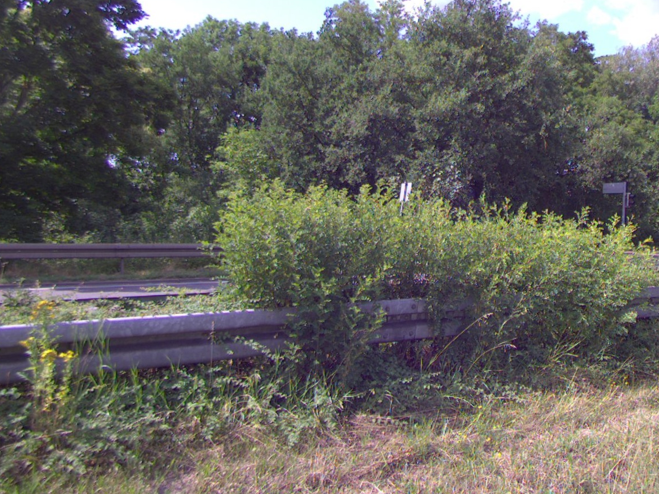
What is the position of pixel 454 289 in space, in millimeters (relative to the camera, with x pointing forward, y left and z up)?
(4200, -954, -313)

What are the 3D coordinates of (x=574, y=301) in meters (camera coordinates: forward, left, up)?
(4.57, -2.09, -0.45)

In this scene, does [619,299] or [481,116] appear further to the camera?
[481,116]

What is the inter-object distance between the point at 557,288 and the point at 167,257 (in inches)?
482

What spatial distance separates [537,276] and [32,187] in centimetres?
1590

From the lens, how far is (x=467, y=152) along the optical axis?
2054 cm

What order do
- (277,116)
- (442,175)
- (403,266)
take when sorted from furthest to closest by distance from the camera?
(277,116)
(442,175)
(403,266)

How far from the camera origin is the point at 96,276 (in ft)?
42.9

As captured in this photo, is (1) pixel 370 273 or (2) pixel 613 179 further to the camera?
(2) pixel 613 179

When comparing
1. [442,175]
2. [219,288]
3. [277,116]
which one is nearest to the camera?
[219,288]

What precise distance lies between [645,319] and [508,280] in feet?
5.66

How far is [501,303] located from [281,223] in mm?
1776

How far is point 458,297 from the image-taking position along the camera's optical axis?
4117mm

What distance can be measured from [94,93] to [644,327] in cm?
1319

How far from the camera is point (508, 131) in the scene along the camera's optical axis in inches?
934

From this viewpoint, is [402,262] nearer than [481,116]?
Yes

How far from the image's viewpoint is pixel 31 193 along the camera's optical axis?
16575 mm

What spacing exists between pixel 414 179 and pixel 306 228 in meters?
17.2

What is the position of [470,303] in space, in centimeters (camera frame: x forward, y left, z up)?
(421, -108, -42)

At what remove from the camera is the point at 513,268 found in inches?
174

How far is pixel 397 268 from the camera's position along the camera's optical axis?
4205 millimetres

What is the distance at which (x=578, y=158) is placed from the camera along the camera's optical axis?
29.0 metres

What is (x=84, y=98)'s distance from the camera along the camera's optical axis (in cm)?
1430
